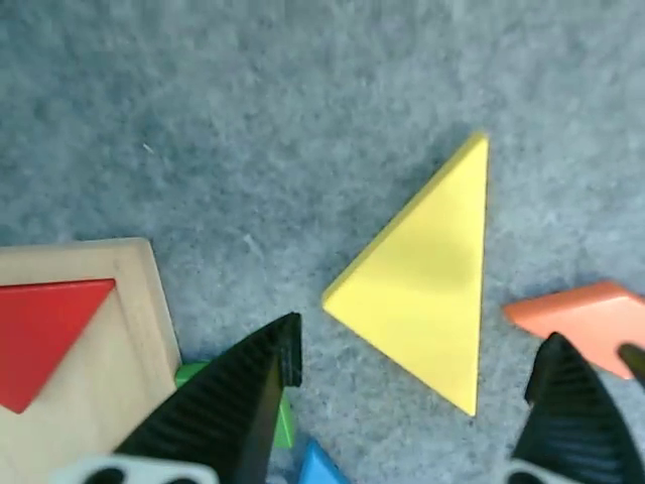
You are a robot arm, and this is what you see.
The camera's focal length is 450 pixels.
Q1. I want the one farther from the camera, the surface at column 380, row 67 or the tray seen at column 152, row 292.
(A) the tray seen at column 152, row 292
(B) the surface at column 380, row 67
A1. (A) the tray seen at column 152, row 292

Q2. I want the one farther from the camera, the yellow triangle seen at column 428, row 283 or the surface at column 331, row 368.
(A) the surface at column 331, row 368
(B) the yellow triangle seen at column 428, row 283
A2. (A) the surface at column 331, row 368

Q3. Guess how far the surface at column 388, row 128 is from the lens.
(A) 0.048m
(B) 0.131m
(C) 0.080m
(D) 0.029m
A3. (B) 0.131m

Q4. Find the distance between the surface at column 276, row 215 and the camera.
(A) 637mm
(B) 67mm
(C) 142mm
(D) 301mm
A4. (C) 142mm

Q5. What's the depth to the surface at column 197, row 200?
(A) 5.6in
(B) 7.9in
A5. (A) 5.6in

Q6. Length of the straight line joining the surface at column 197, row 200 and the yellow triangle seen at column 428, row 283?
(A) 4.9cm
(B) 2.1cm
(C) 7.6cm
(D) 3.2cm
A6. (C) 7.6cm

